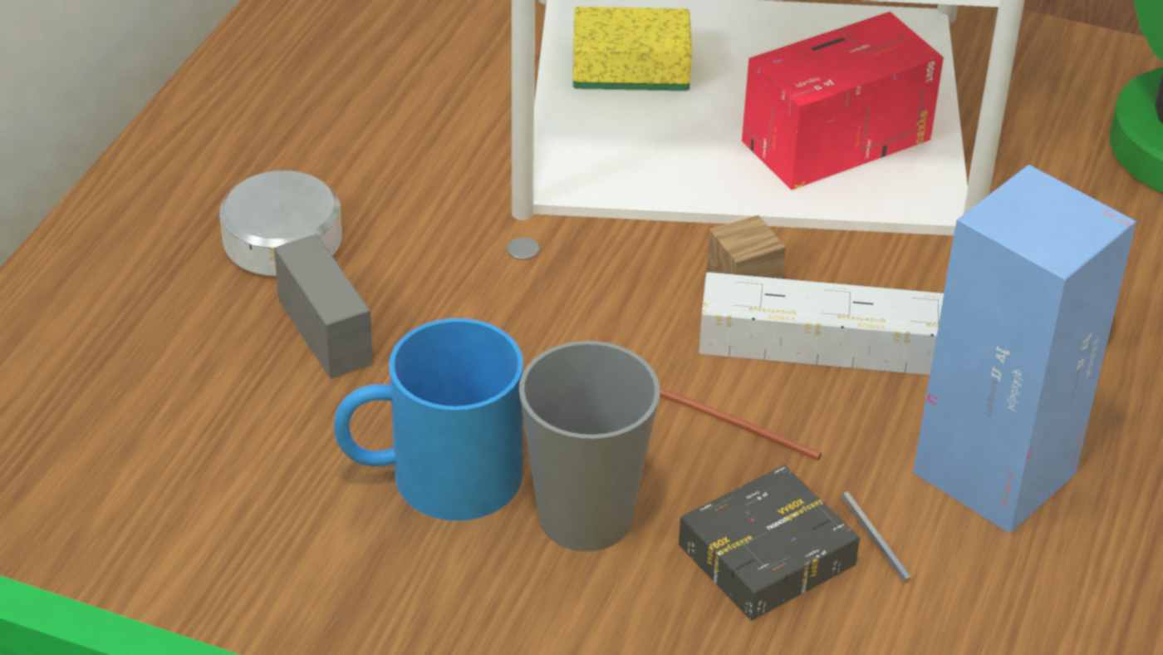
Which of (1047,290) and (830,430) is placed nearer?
(1047,290)

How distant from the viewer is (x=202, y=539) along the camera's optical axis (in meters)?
1.403

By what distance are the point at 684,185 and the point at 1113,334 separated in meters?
0.328

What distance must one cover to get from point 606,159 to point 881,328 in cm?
28.4

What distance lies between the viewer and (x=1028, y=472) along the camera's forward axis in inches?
54.74

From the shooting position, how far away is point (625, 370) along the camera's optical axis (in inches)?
54.34

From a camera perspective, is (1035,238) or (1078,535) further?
(1078,535)

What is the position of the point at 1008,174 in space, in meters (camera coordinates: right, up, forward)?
(0.322, 0.115, 1.693)

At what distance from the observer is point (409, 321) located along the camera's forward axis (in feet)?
5.110

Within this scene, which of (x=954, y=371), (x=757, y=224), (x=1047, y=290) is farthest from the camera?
(x=757, y=224)

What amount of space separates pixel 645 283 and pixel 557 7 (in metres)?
0.337

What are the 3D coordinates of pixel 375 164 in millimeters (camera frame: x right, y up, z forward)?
(-154, 122, 1686)

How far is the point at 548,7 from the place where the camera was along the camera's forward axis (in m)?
1.828

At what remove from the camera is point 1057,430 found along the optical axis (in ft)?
4.571

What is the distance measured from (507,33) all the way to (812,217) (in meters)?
0.329

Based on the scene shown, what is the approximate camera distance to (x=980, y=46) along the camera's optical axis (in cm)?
181.6

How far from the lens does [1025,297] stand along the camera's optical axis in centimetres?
130.7
